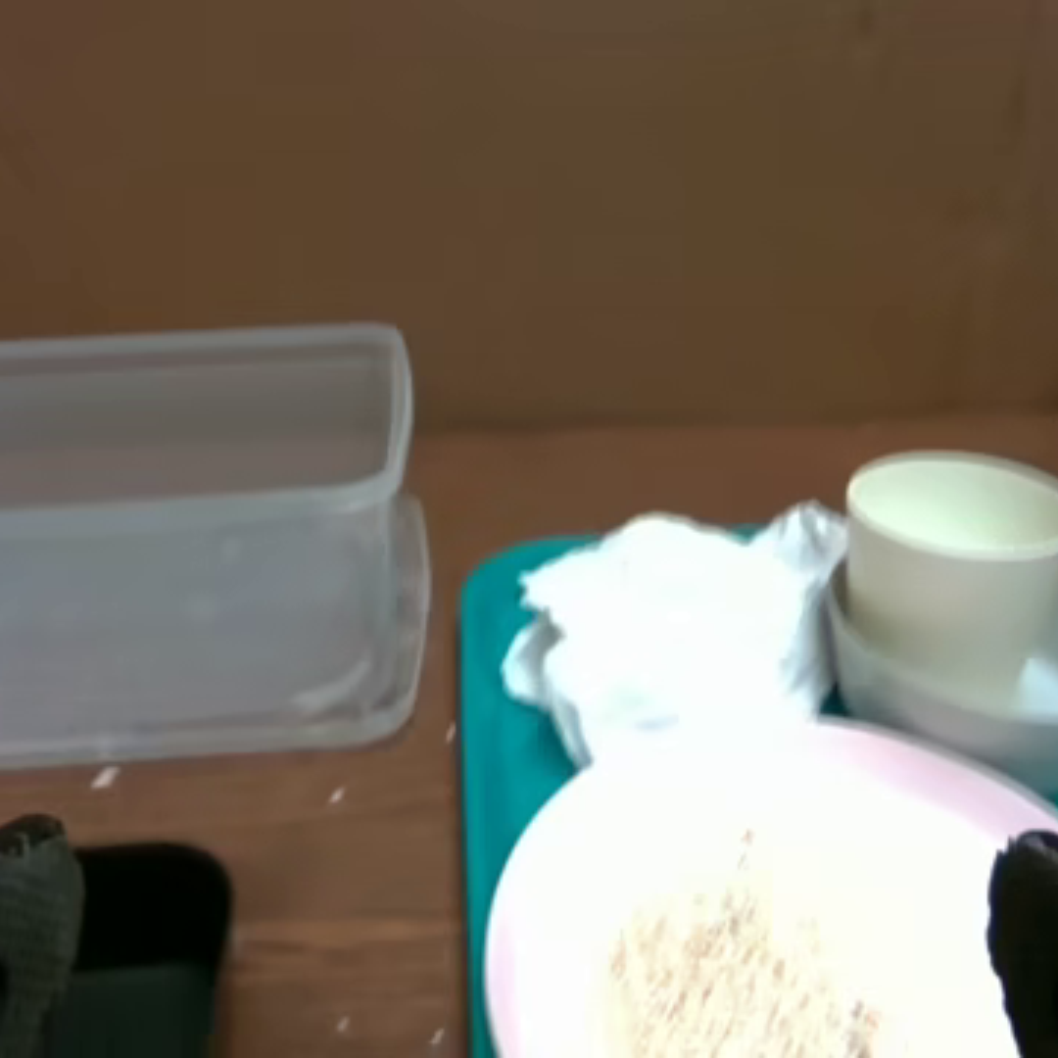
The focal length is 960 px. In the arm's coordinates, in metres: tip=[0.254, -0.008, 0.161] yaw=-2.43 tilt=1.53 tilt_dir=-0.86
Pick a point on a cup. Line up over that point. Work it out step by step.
Cup: pixel (933, 603)
Going straight down, the gripper lands: below the picture
Gap right in the picture: about 0.131 m
Gap up in the picture: about 0.199 m
Picture right, in the arm's axes = (cos(yaw), sin(yaw)) = (cos(-2.43), sin(-2.43)) = (-0.757, -0.653)
Picture up, in the arm's axes = (-sin(yaw), cos(yaw)) = (0.653, -0.757)
Move = gap right * picture right + gap up * picture up = 0.131 * (-0.757, -0.653) + 0.199 * (0.653, -0.757) = (0.031, -0.236) m
New position = tip + move = (0.254, -0.008) + (0.031, -0.236) = (0.285, -0.244) m
Length of the move = sqrt(0.031^2 + (-0.236)^2) = 0.238 m
Lined up to begin with (within 0.02 m)? 0.238 >= 0.02, so no
